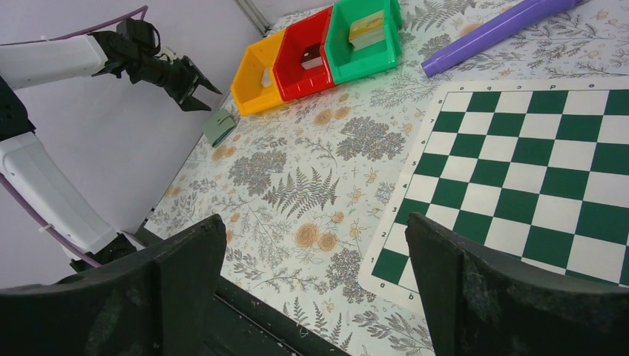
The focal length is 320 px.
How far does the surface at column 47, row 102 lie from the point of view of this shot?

About 65.8 cm.

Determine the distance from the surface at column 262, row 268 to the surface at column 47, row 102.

About 58.4 cm.

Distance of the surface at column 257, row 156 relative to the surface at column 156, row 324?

About 58.3 cm.

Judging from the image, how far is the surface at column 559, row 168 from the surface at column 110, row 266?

About 41.9 cm.

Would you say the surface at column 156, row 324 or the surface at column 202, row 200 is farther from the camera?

The surface at column 202, row 200.

